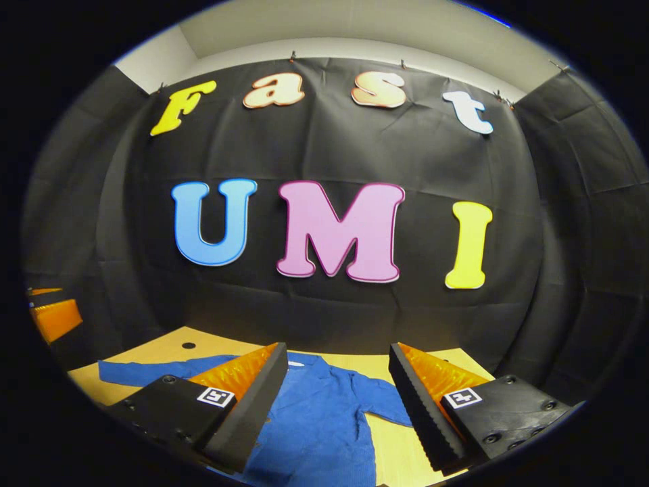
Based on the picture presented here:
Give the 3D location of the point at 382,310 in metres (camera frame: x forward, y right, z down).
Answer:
(0.624, 0.179, 0.235)

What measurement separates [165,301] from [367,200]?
0.896m

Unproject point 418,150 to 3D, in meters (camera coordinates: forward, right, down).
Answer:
(0.588, 0.297, -0.344)

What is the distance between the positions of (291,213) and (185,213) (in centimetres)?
38.5

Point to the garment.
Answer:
[318,419]

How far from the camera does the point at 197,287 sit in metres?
0.676

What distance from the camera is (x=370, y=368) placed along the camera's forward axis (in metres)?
0.562

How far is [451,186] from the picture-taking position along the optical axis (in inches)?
22.80

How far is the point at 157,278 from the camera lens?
673mm

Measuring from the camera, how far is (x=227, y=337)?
2.313 feet

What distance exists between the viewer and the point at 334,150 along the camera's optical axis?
602mm

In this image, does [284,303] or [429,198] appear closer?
[429,198]

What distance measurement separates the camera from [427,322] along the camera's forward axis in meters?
0.614

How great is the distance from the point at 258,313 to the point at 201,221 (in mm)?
403

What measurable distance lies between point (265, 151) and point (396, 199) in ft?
1.450

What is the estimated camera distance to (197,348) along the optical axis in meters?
0.581
